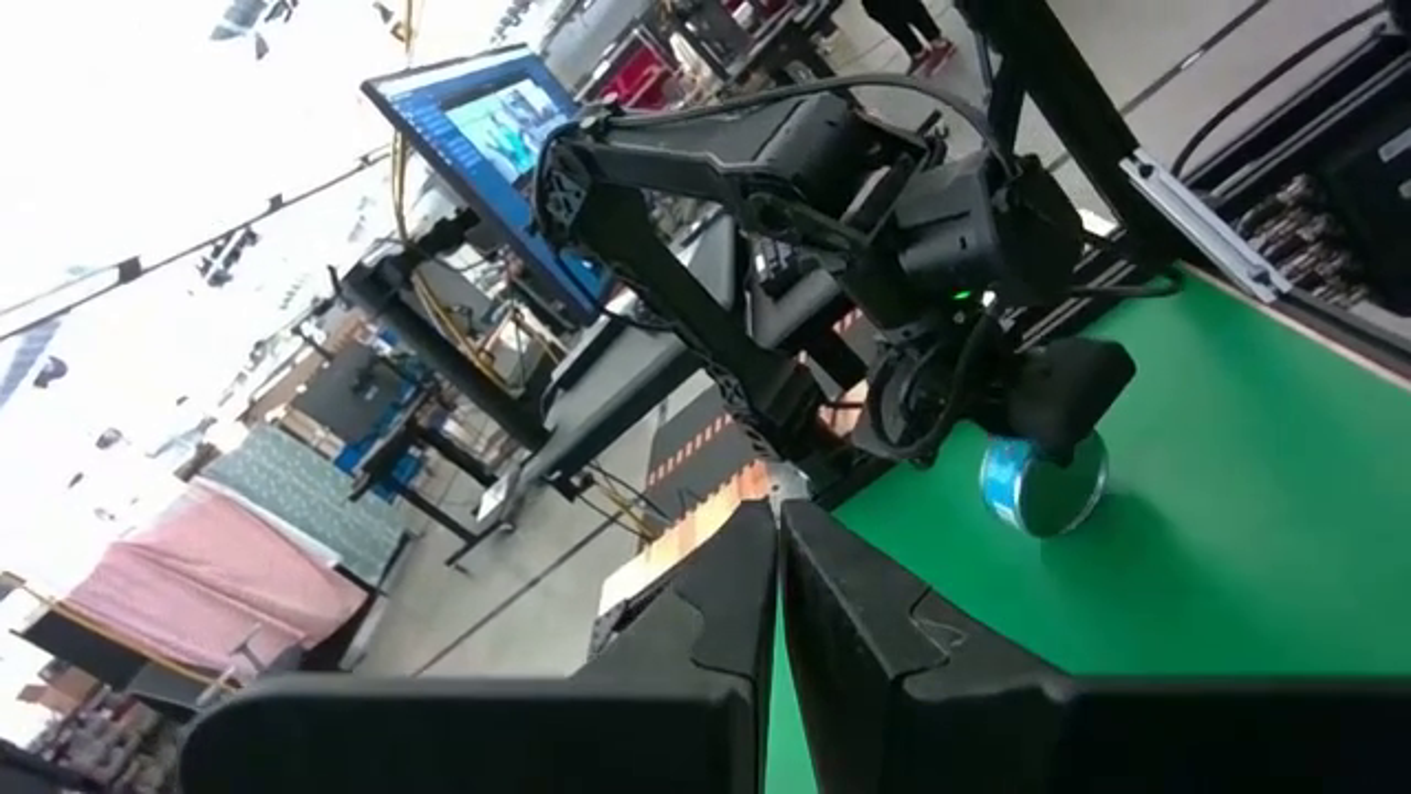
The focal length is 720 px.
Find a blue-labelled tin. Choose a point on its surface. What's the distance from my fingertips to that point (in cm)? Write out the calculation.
Where the fingertips would meet: pixel (778, 528), depth ≈ 11.0 cm
Blue-labelled tin: pixel (1041, 495), depth ≈ 47.1 cm
Forward = object depth − fingertip depth = 47.1 − 11.0 = 36.1 cm
Right of the fingertips ≈ 20.8 cm
Down from the fingertips ≈ 4.2 cm
Distance = √(forward² + right² + down²) = √(36.1² + 20.8² + 4.2²) = 41.9 cm
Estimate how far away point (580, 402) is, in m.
1.175
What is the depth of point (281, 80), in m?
3.603
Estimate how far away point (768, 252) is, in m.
1.121
